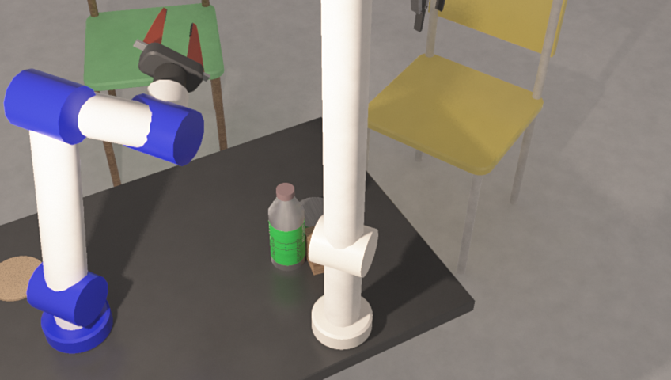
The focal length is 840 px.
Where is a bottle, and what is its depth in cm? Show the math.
Location: (286, 229)
Opposite edges: (269, 227), (304, 226)
Size in the image = sqrt((304 - 269)^2 + (227 - 226)^2) = 35 px
Real size ≈ 5.8 cm
Depth = focal length * real size / size in the image = 840 * 5.8 / 35 = 139.2 cm
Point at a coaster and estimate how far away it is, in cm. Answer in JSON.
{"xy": [16, 277], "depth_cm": 145.1}
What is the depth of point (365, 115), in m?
1.052
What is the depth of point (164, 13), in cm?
134.6
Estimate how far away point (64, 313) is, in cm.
128.1
